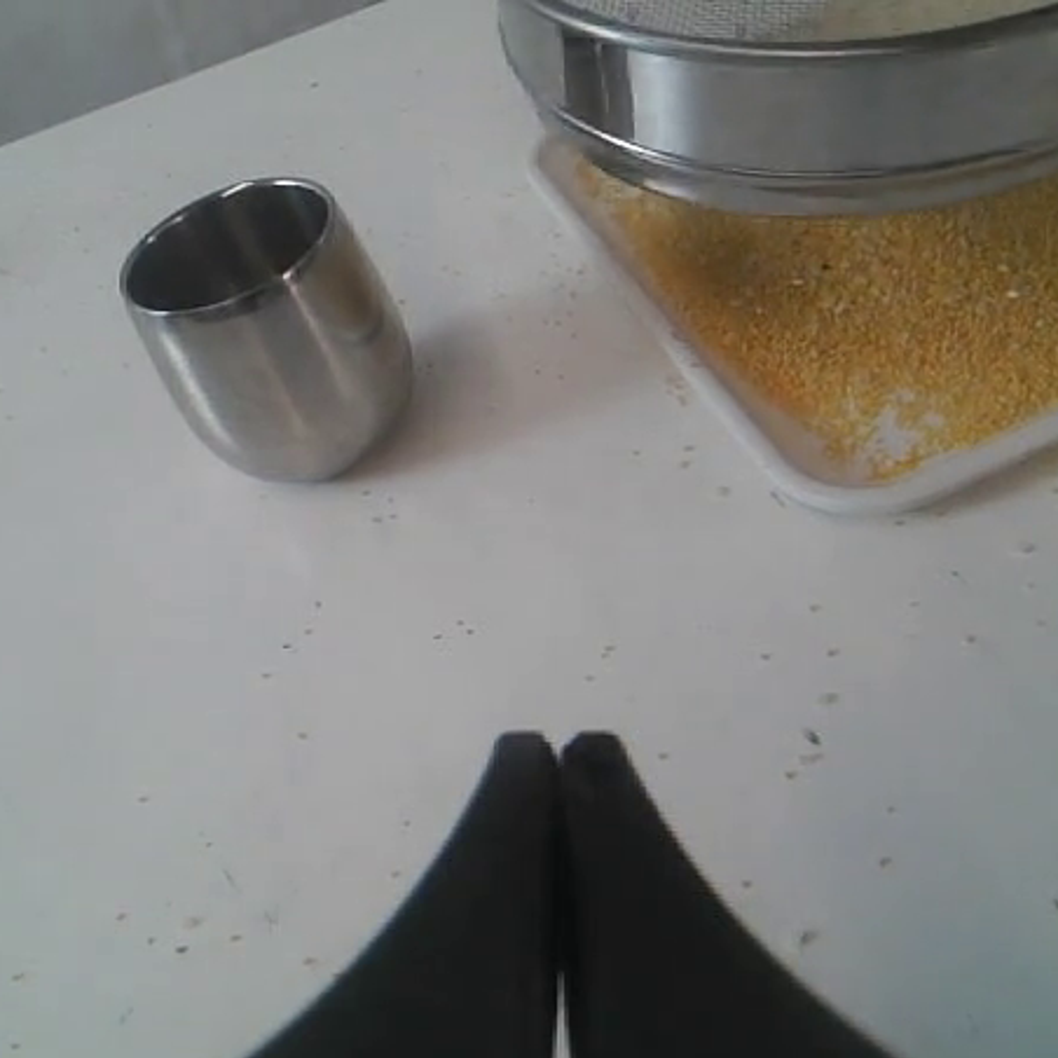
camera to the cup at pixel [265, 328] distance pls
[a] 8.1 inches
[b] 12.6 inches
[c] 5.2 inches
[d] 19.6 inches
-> b
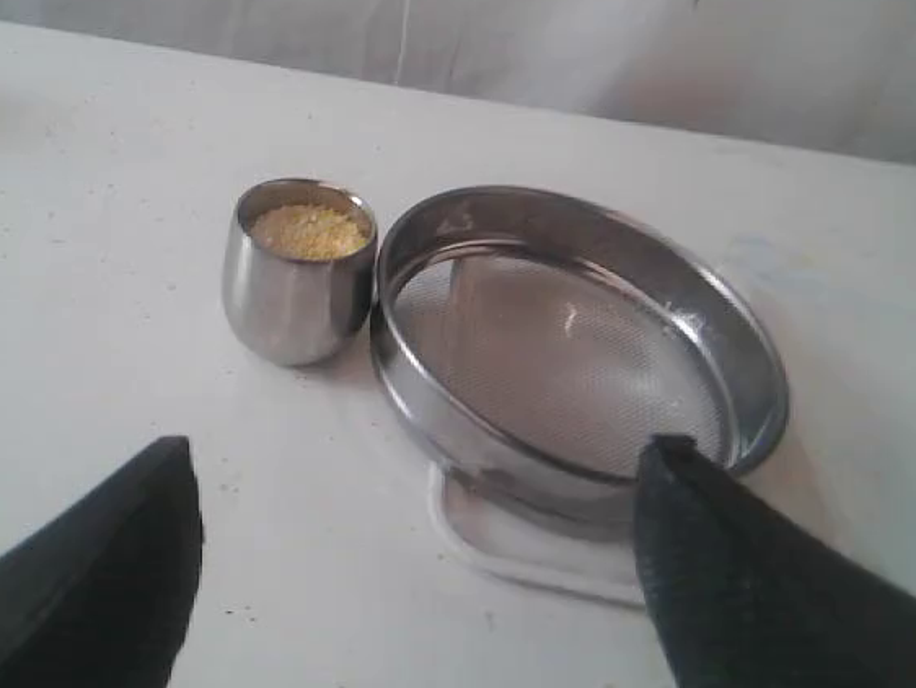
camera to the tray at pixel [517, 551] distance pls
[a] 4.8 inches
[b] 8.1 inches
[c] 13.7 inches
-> c
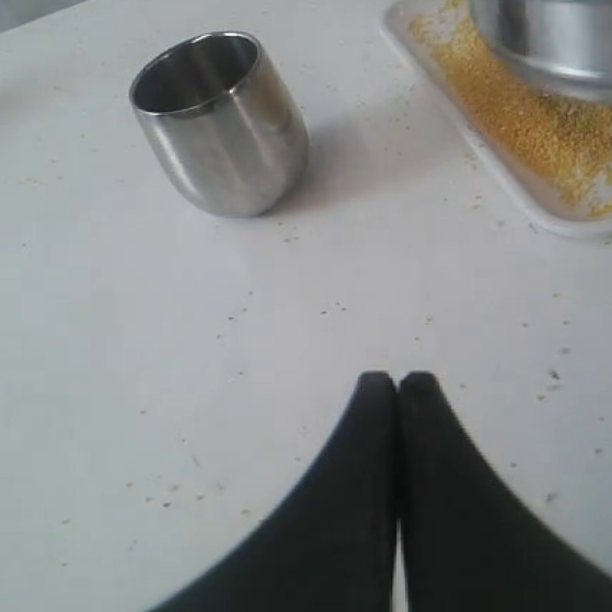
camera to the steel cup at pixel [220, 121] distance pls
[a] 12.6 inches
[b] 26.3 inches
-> a
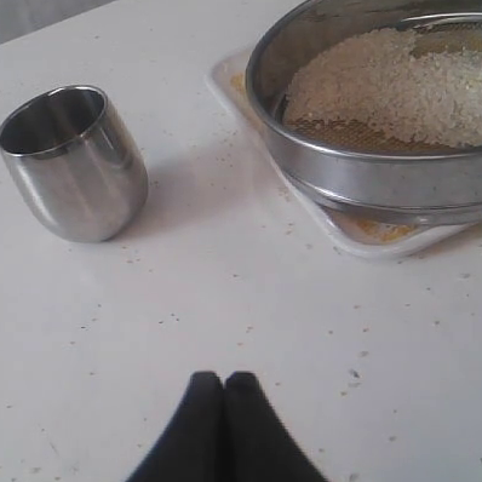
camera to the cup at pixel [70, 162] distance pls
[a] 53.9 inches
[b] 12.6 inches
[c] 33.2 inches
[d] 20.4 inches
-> b
